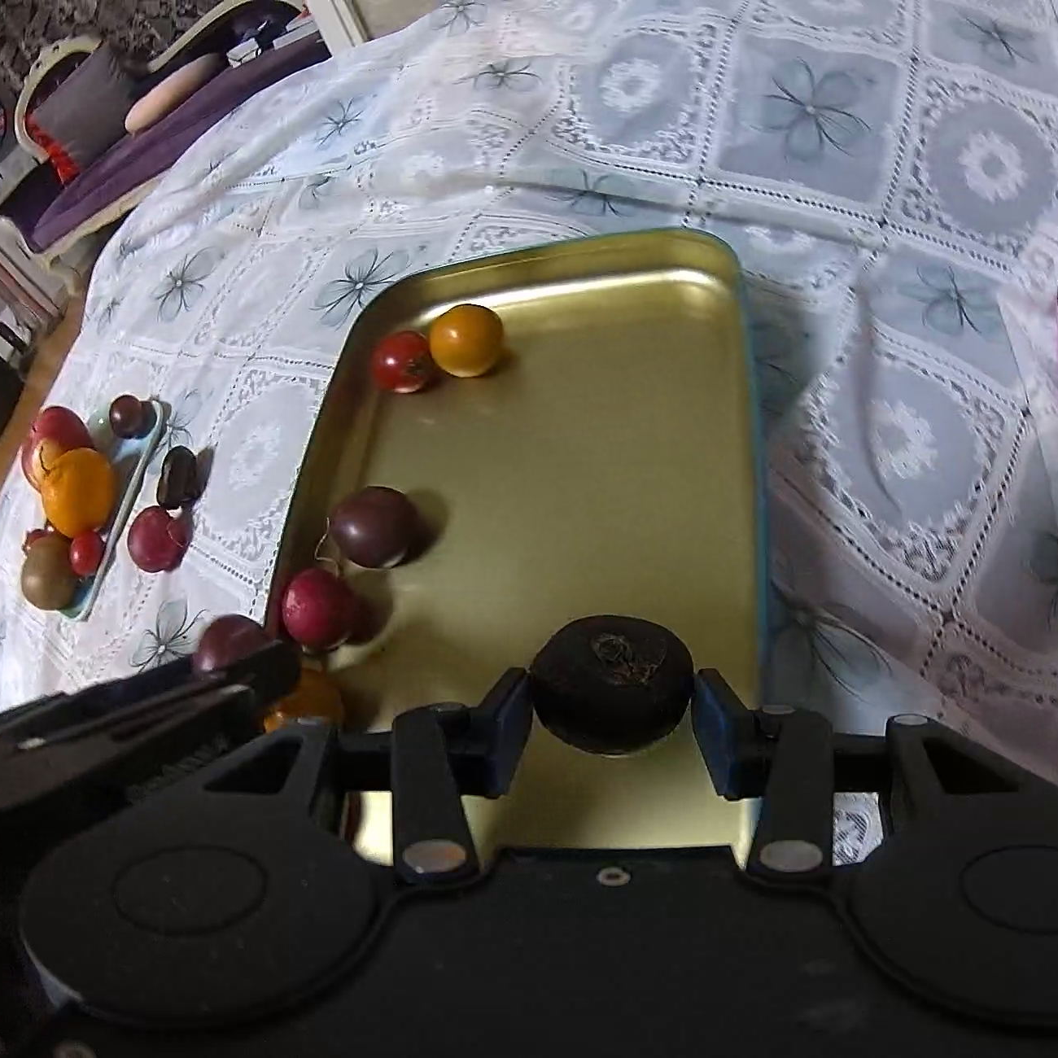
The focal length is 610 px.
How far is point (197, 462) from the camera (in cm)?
33.6
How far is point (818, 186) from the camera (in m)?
0.34
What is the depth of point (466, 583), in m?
0.26
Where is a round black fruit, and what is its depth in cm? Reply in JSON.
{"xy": [612, 694], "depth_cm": 12.9}
